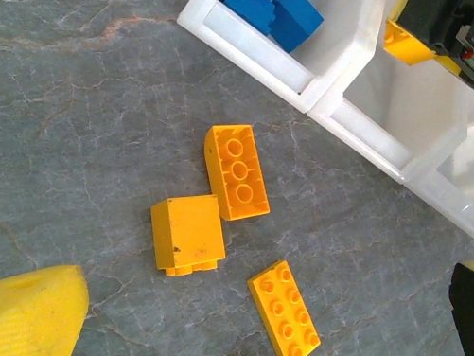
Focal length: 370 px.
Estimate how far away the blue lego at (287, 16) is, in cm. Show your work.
Real size: about 3.8 cm
Edges: (276, 3), (307, 37)
Size in pixels = sqrt((307 - 276)^2 + (37 - 3)^2) = 46 px
Distance = focal length * real size / size in pixels = 370 * 3.8 / 46 = 30.6 cm
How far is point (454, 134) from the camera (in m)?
0.318
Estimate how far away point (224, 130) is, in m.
0.258
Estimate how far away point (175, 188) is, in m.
0.248
